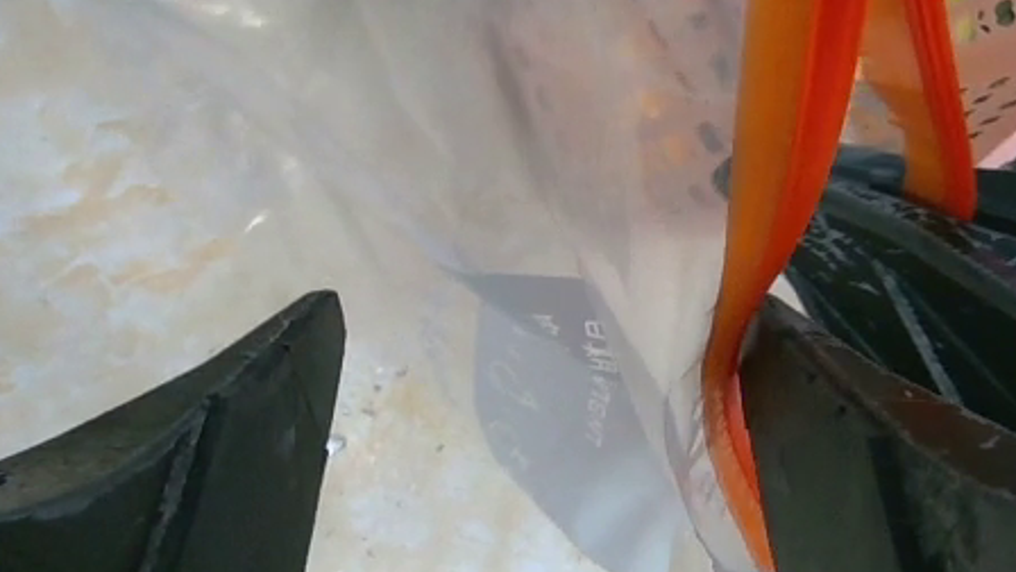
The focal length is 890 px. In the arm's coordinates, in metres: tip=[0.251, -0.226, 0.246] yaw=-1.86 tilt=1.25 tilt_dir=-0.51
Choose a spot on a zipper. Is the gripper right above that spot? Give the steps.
Zipper: pixel (797, 89)
Where the gripper would land: (223, 412)
Error right in the picture ≈ 0.003 m
Error up in the picture ≈ 0.021 m
Picture right, in the arm's axes = (cos(yaw), sin(yaw)) = (cos(-1.86), sin(-1.86)) = (-0.285, -0.958)
Picture up, in the arm's axes = (-sin(yaw), cos(yaw)) = (0.958, -0.285)
Move = error right * picture right + error up * picture up = 0.003 * (-0.285, -0.958) + 0.021 * (0.958, -0.285) = (0.019, -0.009) m
Goal = tip + move = (0.251, -0.226) + (0.019, -0.009) = (0.270, -0.235) m
Distance to move = sqrt(0.019^2 + (-0.009)^2) = 0.021 m
Lined up (within 0.02 m)? 0.021 >= 0.02, so no
